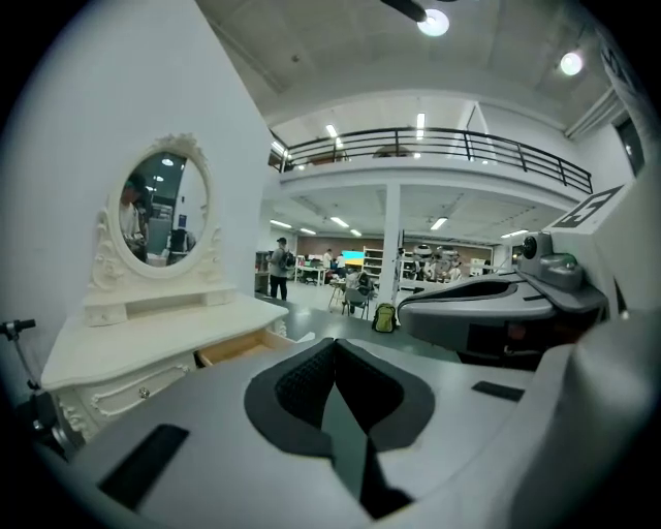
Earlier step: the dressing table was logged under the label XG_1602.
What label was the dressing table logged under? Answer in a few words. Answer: XG_1602
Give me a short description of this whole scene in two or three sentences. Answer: A gripper is in the foreground of a large indoor workspace, next to an ornate white dressing table against a white wall. Further back, people stand and sit among desks and shelves beneath an upper level. Another piece of grey and black equipment is on the right.
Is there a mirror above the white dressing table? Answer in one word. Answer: Yes
hey which is further back, the drawer at pixel [243, 346] or pixel [401, 157]
Return JSON. Answer: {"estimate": "pixel [401, 157]"}
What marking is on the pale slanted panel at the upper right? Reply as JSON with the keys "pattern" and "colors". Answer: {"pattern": "blocky square marker", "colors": ["black", "white"]}
